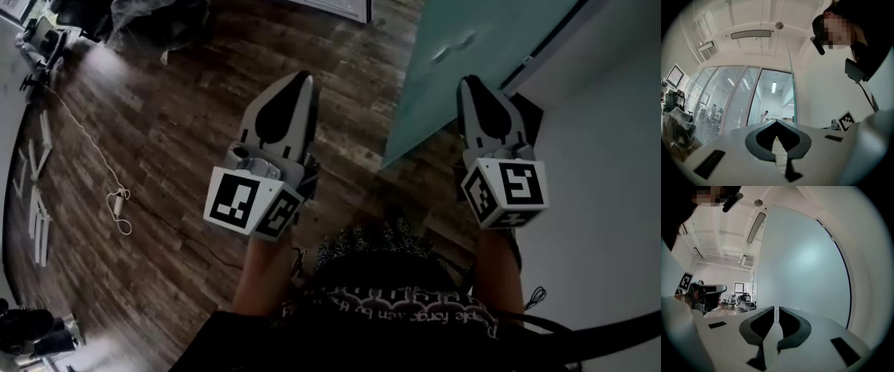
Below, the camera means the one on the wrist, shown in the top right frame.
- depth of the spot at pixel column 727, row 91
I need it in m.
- 0.979 m, roughly.
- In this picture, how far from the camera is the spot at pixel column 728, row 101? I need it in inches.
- Roughly 34.9 in from the viewpoint.
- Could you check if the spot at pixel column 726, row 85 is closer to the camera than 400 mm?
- no
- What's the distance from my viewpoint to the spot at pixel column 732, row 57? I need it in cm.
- I'd say 153.7 cm.
